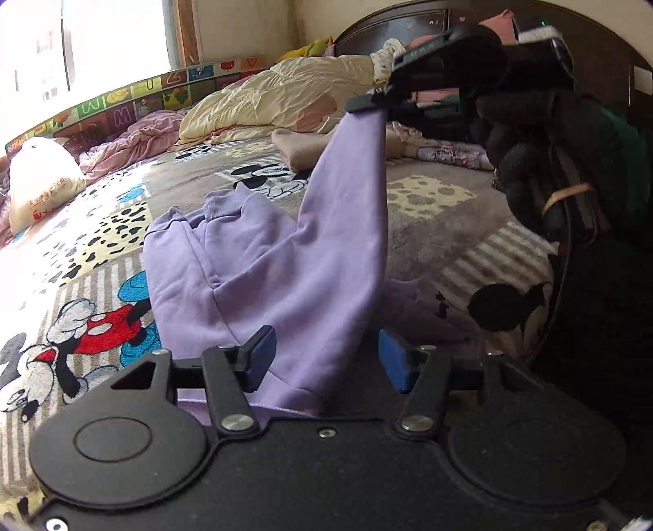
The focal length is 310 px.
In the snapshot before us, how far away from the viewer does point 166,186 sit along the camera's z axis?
26.32 inches

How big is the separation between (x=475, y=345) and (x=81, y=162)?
157.9 cm

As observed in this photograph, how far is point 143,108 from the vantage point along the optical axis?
137.1 centimetres

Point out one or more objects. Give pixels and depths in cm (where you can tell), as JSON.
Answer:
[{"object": "white bag", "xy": [41, 179]}, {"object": "lilac sweatshirt", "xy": [261, 278], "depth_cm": 26.2}, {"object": "pink blanket", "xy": [135, 143], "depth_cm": 112.5}, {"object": "folded beige cloth", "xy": [302, 150], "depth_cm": 57.6}, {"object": "cream quilt", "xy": [285, 97], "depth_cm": 94.2}, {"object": "cartoon-print bed cover", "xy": [432, 228], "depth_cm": 36.0}]

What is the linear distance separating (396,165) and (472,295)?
0.39 m

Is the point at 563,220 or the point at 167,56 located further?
the point at 167,56

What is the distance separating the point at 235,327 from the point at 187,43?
1943 mm

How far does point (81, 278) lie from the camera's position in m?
0.35

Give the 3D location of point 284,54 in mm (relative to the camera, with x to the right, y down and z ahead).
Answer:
(-279, -1350, 1621)

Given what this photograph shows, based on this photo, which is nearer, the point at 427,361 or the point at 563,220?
the point at 427,361

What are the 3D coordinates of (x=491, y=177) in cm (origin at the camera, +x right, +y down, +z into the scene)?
(30.6, -16.0, 49.5)

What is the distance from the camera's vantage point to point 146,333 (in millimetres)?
252

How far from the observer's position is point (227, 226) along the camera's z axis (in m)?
0.37

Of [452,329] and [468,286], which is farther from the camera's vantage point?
[468,286]

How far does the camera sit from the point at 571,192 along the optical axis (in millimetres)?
151

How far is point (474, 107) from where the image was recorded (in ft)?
0.66

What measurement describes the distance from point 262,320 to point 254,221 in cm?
16.6

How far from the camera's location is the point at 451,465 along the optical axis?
0.05 metres
